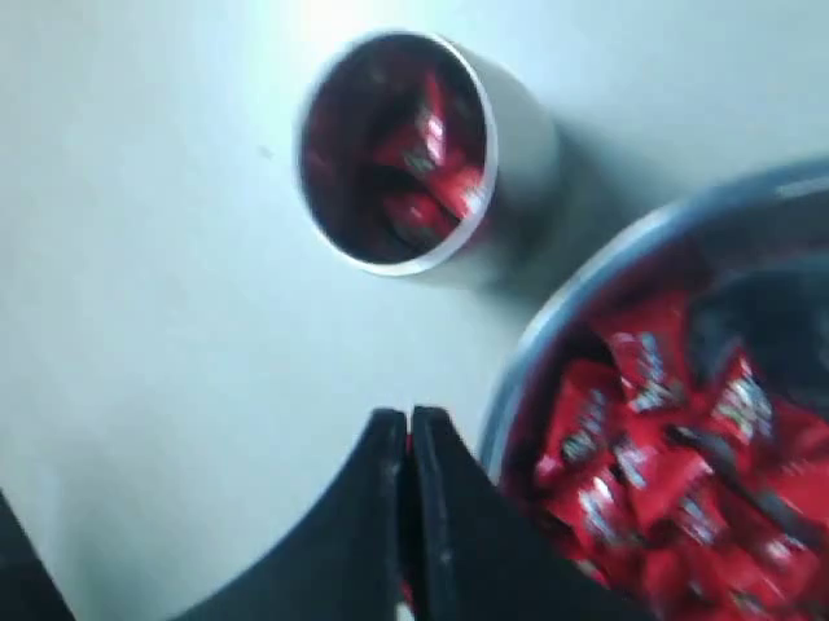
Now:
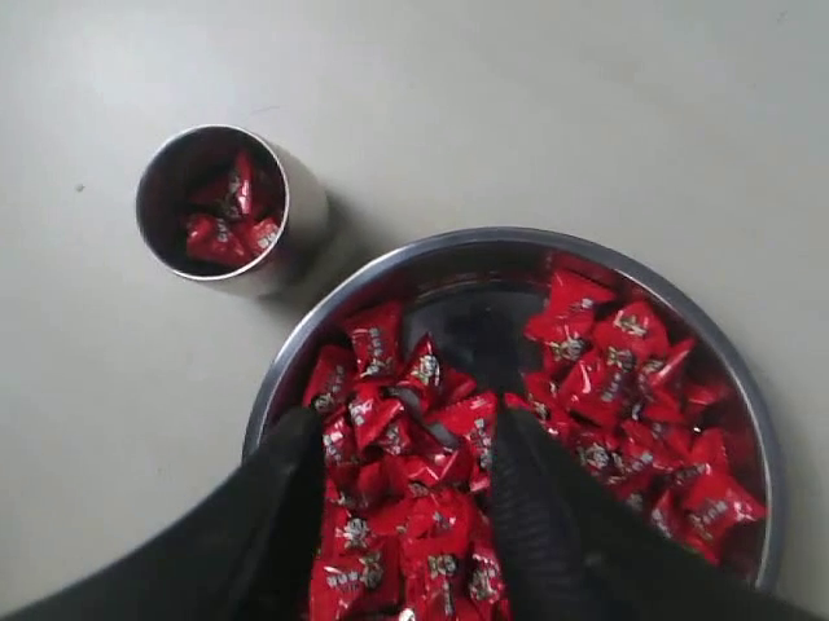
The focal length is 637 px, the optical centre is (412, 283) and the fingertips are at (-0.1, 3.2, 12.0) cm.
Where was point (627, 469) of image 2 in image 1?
out of view
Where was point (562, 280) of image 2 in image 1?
out of view
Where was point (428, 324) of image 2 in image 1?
[738, 327]
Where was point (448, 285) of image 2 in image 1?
[768, 261]
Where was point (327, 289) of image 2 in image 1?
[566, 272]
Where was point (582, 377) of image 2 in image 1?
out of view
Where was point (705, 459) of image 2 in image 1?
out of view
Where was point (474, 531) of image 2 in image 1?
out of view
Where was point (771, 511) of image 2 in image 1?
out of view
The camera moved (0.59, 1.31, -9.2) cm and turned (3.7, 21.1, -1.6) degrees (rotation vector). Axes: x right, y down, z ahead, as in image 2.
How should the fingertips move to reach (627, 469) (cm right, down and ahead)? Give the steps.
Match in image 1: out of view, so can't triangulate
Depth by eye ~ 27.9 cm
Right of the camera = (x - centre x) * depth / focal length = (627 - 412) * 27.9 / 637 = 9.4 cm
Down from the camera = (y - centre y) * depth / focal length = (469 - 283) * 27.9 / 637 = 8.1 cm
Offset = (right, down, depth) - fingertips = (9.4, 8.1, 27.9) - (-0.1, 3.2, 12.0) = (9.5, 4.9, 15.9) cm
Between the fingers? no
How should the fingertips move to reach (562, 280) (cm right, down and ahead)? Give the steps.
Match in image 1: out of view, so can't triangulate
Depth by eye ~ 29.5 cm
Right of the camera = (x - centre x) * depth / focal length = (562 - 412) * 29.5 / 637 = 6.9 cm
Down from the camera = (y - centre y) * depth / focal length = (280 - 283) * 29.5 / 637 = -0.1 cm
Offset = (right, down, depth) - fingertips = (6.9, -0.1, 29.5) - (-0.1, 3.2, 12.0) = (7.0, -3.3, 17.5) cm
Between the fingers? no
